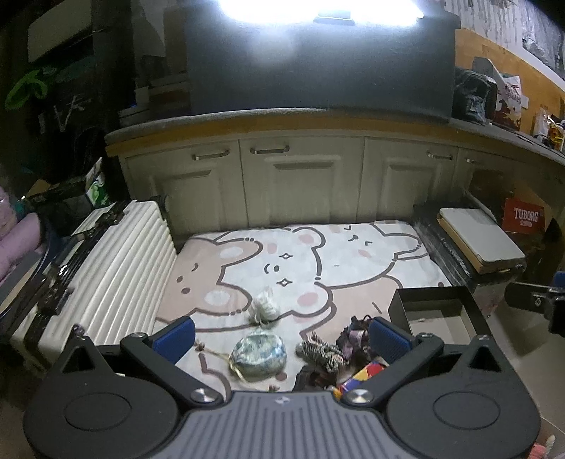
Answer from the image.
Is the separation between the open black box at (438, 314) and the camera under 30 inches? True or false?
True.
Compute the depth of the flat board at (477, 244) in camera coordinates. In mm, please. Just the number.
538
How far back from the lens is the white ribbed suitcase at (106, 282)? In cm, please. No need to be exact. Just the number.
40
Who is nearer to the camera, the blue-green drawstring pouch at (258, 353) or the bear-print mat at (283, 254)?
blue-green drawstring pouch
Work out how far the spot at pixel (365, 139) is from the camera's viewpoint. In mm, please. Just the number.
667
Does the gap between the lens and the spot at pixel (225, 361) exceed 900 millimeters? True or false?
False.
